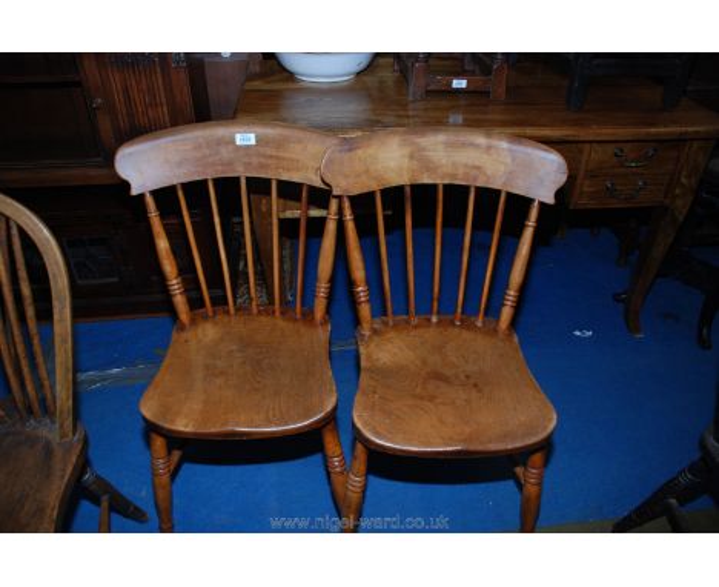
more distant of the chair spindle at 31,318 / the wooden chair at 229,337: The wooden chair.
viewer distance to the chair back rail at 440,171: 1.57 metres.
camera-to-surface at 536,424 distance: 1.45 metres.
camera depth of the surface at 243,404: 1.48 metres.
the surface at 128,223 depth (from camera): 2.09 metres.
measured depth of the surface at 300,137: 1.56 metres.
